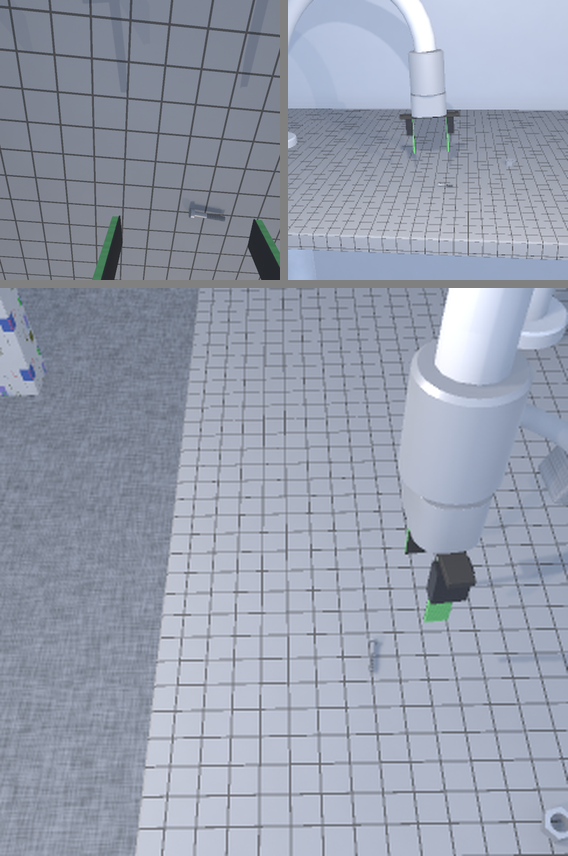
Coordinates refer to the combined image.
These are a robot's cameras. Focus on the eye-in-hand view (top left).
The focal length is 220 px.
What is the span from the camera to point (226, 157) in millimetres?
148

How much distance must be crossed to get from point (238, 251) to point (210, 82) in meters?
0.149

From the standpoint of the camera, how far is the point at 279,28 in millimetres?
115

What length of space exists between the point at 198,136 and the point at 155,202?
0.207ft

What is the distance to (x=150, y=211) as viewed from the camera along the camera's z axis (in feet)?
0.565

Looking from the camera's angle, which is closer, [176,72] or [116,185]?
[176,72]

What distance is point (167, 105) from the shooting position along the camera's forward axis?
137mm

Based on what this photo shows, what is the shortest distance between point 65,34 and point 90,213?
0.424 feet

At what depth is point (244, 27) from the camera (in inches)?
4.58

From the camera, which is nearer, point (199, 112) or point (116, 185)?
point (199, 112)

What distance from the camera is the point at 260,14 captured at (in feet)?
0.371

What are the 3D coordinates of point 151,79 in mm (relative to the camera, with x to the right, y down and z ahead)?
(7, -37, 132)

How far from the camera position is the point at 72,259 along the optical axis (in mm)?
200

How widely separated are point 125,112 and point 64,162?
2.34 inches

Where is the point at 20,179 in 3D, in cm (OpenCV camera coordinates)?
(-8.9, 3.0, 16.9)

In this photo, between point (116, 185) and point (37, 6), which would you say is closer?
point (37, 6)

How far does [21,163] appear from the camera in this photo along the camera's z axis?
0.534 feet
